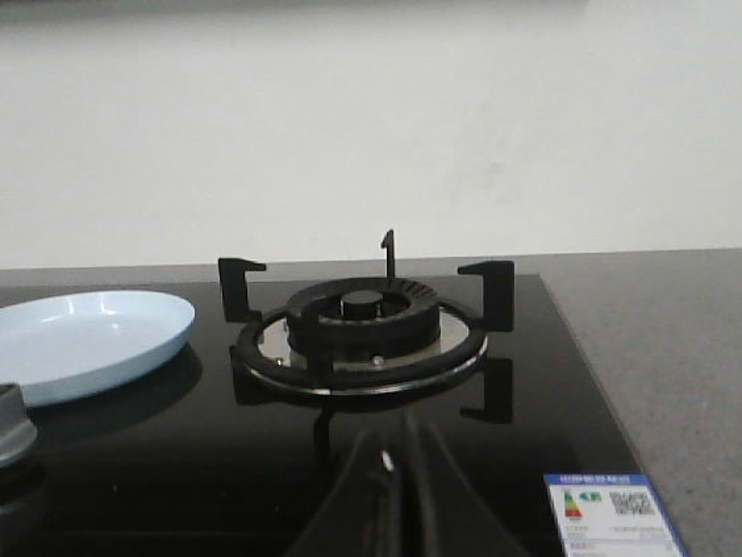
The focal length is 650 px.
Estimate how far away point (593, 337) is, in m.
0.477
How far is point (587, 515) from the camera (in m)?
0.269
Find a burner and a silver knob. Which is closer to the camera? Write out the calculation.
Burner: at (371, 335), depth ≈ 41.5 cm
Silver knob: at (3, 433), depth ≈ 31.9 cm
Depths: 31.9 < 41.5
Closer: silver knob
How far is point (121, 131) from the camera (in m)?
0.714
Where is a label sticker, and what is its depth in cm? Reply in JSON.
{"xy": [617, 533], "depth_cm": 25.7}
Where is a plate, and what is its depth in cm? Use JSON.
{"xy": [76, 345], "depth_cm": 48.3}
